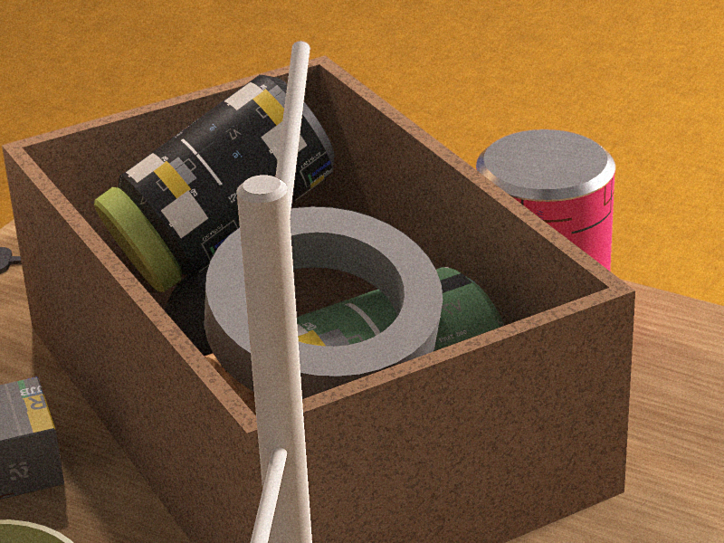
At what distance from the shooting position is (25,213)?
0.953m

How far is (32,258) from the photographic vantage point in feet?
3.183

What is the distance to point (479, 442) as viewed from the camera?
0.806m

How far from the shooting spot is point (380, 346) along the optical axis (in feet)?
2.656

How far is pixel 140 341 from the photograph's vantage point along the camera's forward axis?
2.725 ft

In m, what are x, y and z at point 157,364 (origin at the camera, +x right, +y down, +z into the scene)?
(-0.095, 0.043, 0.818)

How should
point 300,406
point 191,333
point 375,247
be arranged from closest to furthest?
1. point 300,406
2. point 375,247
3. point 191,333

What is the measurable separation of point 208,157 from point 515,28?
2.058 m

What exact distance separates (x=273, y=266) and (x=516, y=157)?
419 millimetres

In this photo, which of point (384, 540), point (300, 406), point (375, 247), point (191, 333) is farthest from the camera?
point (191, 333)

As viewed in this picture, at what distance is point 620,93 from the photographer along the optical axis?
2695 millimetres

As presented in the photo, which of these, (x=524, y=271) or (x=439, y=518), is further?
(x=524, y=271)

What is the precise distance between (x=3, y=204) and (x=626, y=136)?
90.5 centimetres

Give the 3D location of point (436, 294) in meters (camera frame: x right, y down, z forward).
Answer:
(0.036, 0.011, 0.837)

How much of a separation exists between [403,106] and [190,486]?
1.897 meters

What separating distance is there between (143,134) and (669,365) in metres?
0.319

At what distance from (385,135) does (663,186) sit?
5.024ft

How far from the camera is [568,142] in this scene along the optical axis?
954mm

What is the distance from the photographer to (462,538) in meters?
0.831

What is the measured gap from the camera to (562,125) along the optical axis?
2.616 meters

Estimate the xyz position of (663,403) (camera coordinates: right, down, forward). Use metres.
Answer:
(0.161, 0.070, 0.936)

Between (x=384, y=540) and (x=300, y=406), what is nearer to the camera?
(x=300, y=406)
